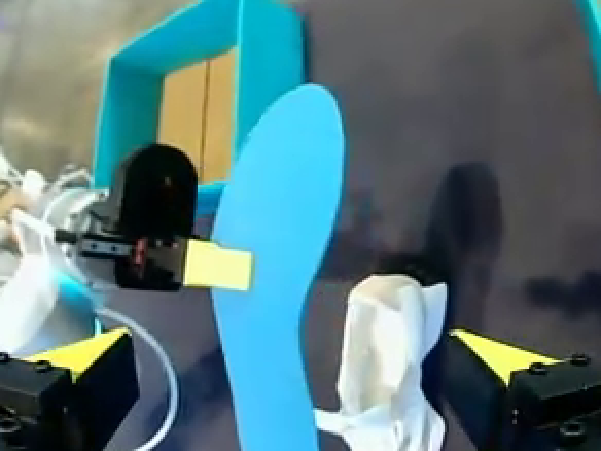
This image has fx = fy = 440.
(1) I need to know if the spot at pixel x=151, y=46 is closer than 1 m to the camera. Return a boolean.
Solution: true
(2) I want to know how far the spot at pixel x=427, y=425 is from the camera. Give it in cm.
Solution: 44.1 cm
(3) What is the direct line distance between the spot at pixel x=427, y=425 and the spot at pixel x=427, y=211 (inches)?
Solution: 9.9 in
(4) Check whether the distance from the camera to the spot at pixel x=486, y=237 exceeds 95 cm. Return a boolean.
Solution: false
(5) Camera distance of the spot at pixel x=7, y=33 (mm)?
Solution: 4378 mm
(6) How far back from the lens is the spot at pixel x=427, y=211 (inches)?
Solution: 19.8 in
